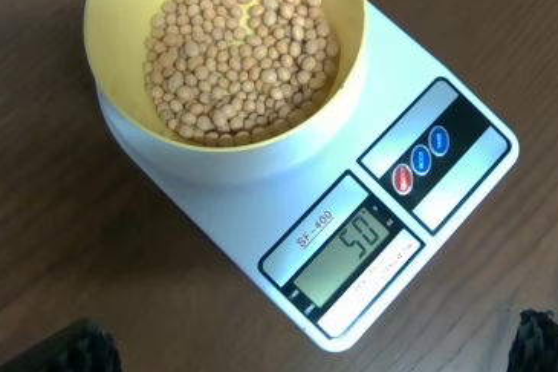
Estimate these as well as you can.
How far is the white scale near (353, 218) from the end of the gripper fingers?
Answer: 16.1 cm
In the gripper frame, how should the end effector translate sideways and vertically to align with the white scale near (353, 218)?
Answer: right by 1.9 cm, then down by 6.0 cm
